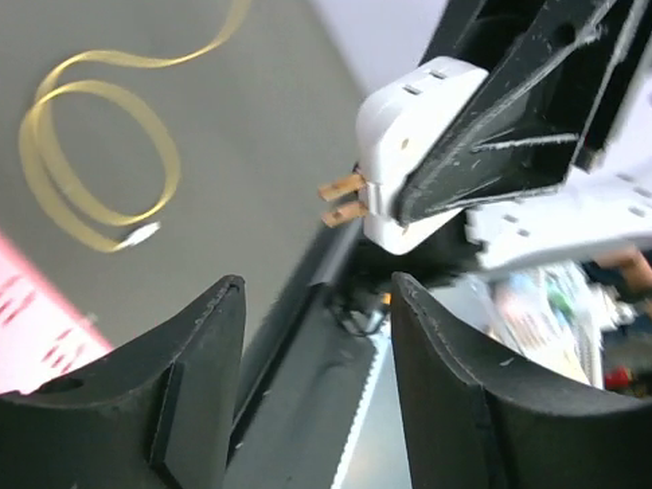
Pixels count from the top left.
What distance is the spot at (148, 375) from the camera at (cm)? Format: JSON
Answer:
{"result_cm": 8}
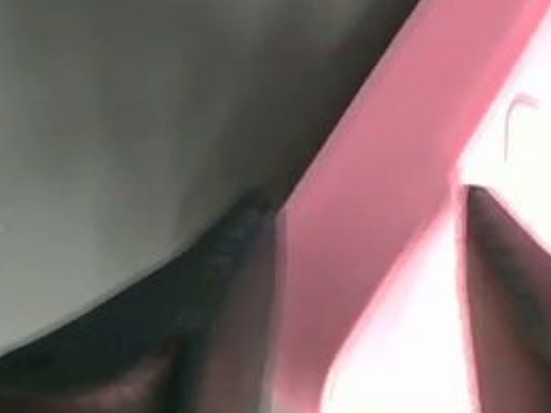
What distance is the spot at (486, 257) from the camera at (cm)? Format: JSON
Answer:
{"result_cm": 11}
